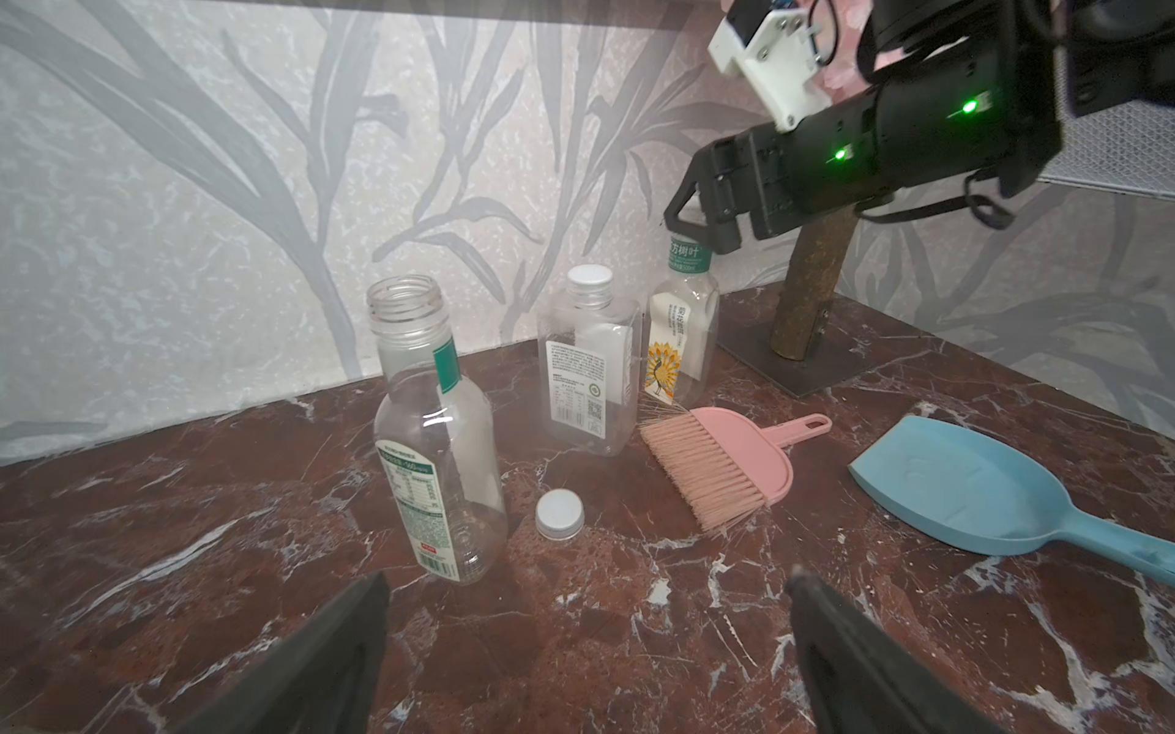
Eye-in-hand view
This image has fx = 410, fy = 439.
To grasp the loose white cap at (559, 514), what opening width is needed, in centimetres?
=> Close to 4.0 cm.
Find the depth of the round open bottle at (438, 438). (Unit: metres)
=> Somewhere near 0.237 m.
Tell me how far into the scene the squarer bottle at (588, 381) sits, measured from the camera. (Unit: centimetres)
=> I'd estimate 36.7 cm.
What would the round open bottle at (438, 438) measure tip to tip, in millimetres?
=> It measures roughly 198 mm.
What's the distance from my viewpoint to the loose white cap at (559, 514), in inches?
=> Roughly 13.2 in.
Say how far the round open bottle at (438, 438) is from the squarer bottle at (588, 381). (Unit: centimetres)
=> Close to 15.9 cm.
